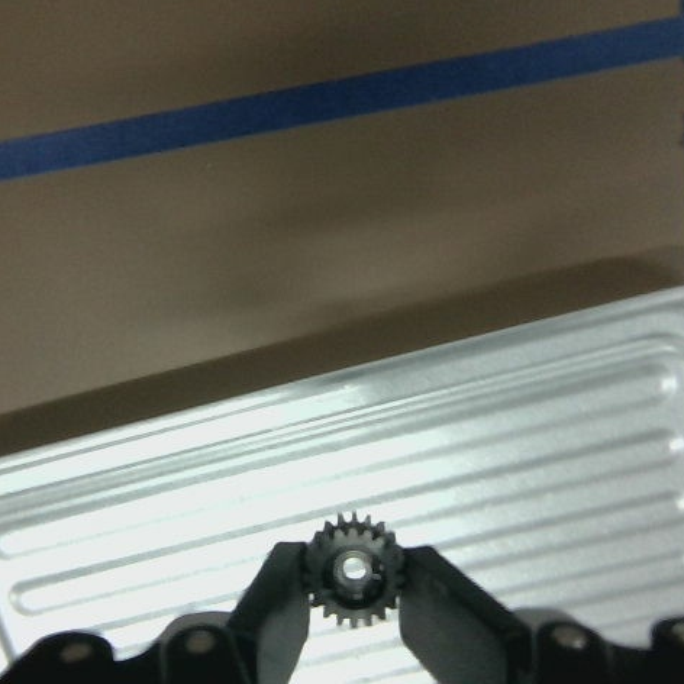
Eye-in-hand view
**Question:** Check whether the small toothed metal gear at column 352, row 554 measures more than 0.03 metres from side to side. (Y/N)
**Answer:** N

